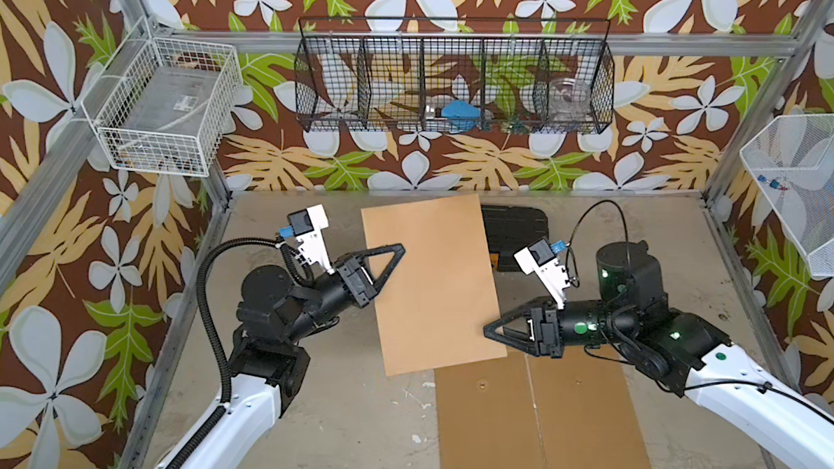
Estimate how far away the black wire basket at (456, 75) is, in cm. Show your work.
Real size ≈ 21.0 cm
Opposite edges: (456, 19), (456, 131)
Apparent size = 131 - 19 = 112 px
Focal length ≈ 510 px
Depth = focal length × real size / apparent size = 510 × 21.0 / 112 = 95.6 cm
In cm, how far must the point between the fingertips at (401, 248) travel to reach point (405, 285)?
5.2
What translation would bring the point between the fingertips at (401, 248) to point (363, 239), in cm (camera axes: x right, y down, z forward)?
-5.1, -1.3, -1.3
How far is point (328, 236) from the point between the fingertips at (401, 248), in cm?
10.4
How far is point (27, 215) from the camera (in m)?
0.638
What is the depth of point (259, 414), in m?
0.553
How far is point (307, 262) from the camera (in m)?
0.674
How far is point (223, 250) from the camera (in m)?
0.629
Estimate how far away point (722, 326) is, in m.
1.017
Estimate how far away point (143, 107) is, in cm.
87.4
